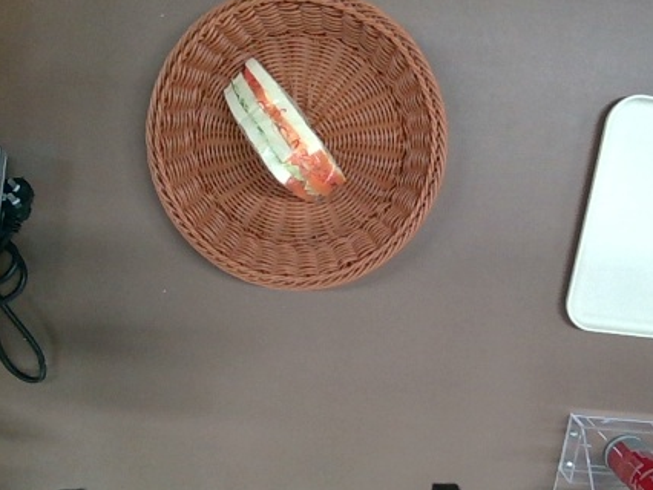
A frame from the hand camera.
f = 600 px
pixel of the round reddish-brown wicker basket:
(373, 196)
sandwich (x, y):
(284, 129)
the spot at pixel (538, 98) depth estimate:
625 mm
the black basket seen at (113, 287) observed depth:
No black basket visible
